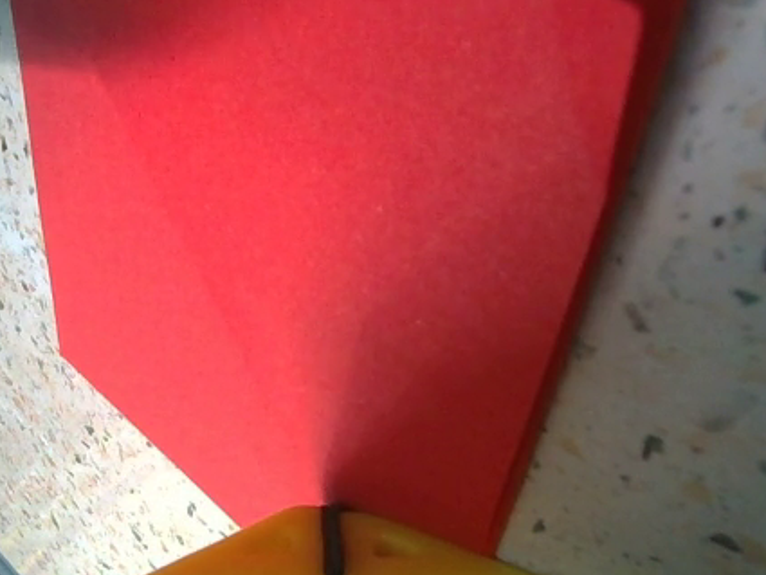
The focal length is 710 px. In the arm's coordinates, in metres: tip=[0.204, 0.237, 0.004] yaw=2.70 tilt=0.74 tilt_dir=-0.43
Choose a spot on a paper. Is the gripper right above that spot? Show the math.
Paper: at (327, 190)
Where the gripper would land: (344, 542)
Error right in the picture ≈ -0.001 m
Error up in the picture ≈ 0.049 m
Picture right, in the arm's axes = (cos(yaw), sin(yaw)) = (cos(2.70), sin(2.70)) = (-0.904, 0.427)
Picture up, in the arm's axes = (-sin(yaw), cos(yaw)) = (-0.427, -0.904)
Move = error right * picture right + error up * picture up = -0.001 * (-0.904, 0.427) + 0.049 * (-0.427, -0.904) = (-0.020, -0.045) m
Target = tip + move = (0.204, 0.237) + (-0.020, -0.045) = (0.184, 0.192) m
Distance to move = sqrt((-0.020)^2 + (-0.045)^2) = 0.049 m
Lined up (within 0.02 m)? 0.049 >= 0.02, so no
